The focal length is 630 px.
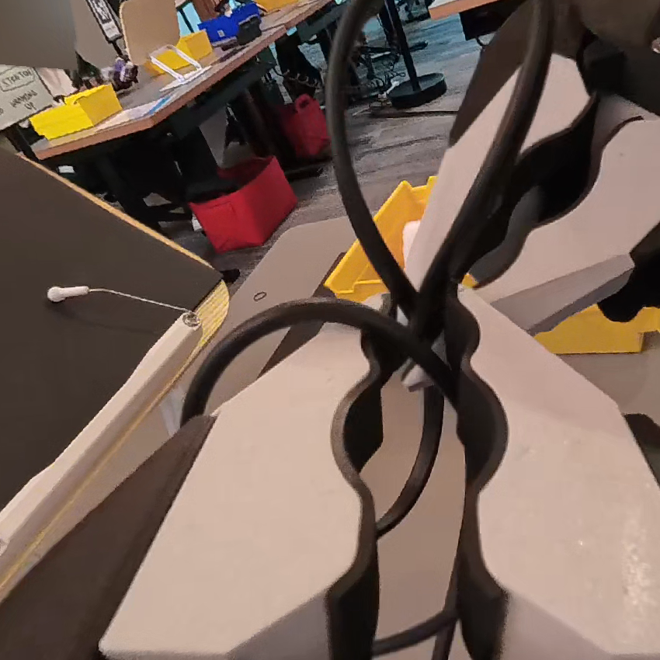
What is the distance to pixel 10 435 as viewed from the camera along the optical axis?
0.39 m

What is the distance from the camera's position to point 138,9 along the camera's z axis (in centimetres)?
263.4

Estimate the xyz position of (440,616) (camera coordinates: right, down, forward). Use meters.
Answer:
(0.072, 0.179, 0.373)

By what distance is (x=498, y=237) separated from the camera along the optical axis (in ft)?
0.56

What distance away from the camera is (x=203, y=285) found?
0.51 metres

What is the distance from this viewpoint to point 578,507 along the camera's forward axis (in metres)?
0.07

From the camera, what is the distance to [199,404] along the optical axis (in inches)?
5.63

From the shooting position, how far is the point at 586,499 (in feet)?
0.25

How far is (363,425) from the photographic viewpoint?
4.04 inches

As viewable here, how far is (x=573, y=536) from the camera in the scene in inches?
2.77

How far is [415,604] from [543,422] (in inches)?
14.15

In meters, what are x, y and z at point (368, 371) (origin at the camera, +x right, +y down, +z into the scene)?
(0.008, 0.007, 0.104)

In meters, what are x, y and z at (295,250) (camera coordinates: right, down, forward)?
(-0.038, -0.115, 0.962)
